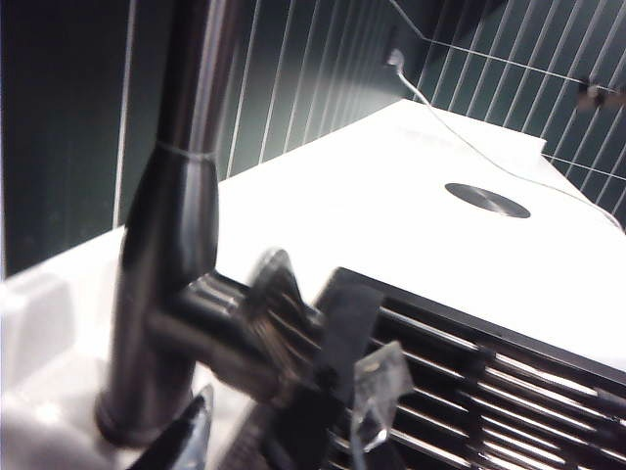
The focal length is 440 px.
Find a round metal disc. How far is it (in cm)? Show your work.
Pixel: (481, 198)
Edge pixels: (445, 186), (529, 214)
Span in the image = √((529 - 445)² + (214 - 186)²) = 89 px
Real span ≈ 16.4 cm
Depth = focal length × real span / span in the image = 440 × 16.4 / 89 = 81.1 cm
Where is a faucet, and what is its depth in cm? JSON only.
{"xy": [181, 315], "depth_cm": 18.2}
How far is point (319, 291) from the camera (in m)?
0.39
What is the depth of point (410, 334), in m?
0.40
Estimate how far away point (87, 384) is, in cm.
23.5
